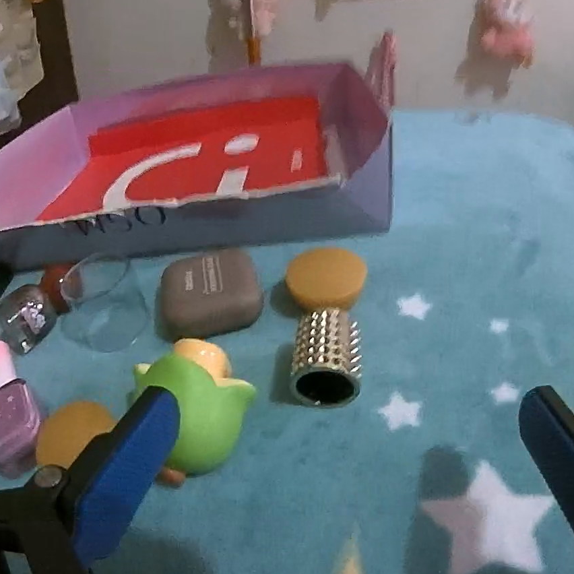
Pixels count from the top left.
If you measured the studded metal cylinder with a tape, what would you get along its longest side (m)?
about 0.038 meters
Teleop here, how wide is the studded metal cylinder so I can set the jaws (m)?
about 0.025 meters
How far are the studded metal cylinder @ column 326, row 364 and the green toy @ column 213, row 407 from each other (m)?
about 0.041 meters
